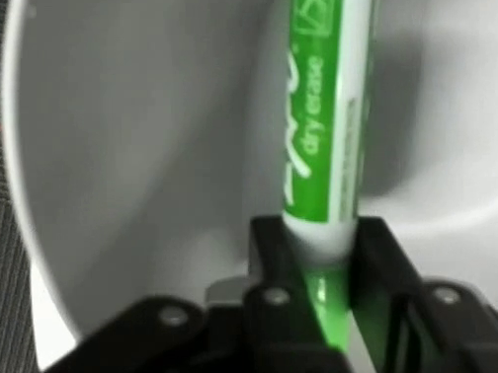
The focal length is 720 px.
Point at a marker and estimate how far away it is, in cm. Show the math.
Pixel: (325, 67)
Edge pixels: (288, 81), (366, 89)
Apparent size = sqrt((366 - 288)^2 + (89 - 81)^2) = 78 px
Actual size: about 1.5 cm
Depth = focal length * actual size / apparent size = 720 * 1.5 / 78 = 13.8 cm
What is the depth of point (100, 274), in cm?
15.2
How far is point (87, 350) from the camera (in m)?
0.111
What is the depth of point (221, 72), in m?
0.172
